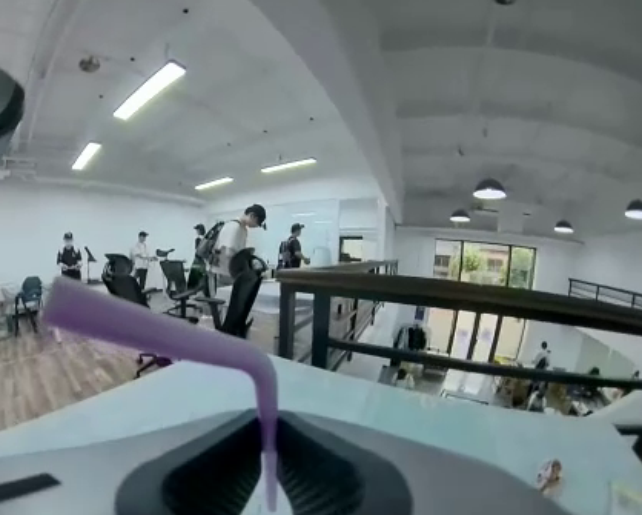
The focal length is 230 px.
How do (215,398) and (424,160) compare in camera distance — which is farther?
(424,160)

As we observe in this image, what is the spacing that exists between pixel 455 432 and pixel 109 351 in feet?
11.70

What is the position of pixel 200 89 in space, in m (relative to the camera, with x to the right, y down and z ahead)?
(-1.734, -2.718, 3.020)

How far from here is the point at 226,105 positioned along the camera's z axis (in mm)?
3552

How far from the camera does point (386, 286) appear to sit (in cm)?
70.9

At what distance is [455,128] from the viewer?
159.71 inches

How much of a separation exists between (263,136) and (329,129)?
1.39 meters

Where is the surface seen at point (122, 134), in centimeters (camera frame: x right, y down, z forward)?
(-377.7, -268.3, 344.0)

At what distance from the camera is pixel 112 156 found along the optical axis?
387.1 centimetres

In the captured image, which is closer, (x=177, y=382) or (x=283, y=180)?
(x=177, y=382)

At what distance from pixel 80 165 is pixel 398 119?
582.2 cm

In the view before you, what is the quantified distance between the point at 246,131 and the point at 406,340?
7657 mm

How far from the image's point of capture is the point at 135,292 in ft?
4.55

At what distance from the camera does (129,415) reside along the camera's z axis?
309 millimetres

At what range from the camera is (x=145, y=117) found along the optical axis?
3251 mm

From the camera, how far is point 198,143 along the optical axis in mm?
4611

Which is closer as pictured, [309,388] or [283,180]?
[309,388]

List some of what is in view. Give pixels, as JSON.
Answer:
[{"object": "straw", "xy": [268, 397]}]
